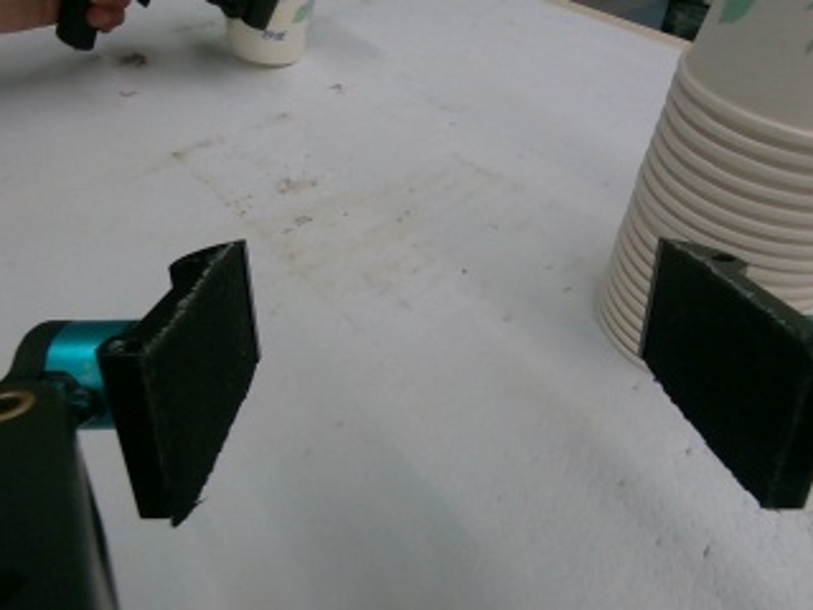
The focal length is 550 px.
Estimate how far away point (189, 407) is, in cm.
8.1
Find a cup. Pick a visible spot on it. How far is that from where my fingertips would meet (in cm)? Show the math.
Where the fingertips would meet: pixel (449, 336), depth ≈ 11.2 cm
Cup: pixel (273, 44), depth ≈ 37.6 cm
Ahead = object depth - fingertip depth = 37.6 - 11.2 = 26.4 cm
Right of the fingertips ≈ -9.9 cm
Down from the fingertips ≈ -18.4 cm
Total distance = √(ahead² + right² + down²) = √(26.4² + (-9.9)² + (-18.4)²) = 33.7 cm
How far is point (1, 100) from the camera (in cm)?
34.7
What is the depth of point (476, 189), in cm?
28.7
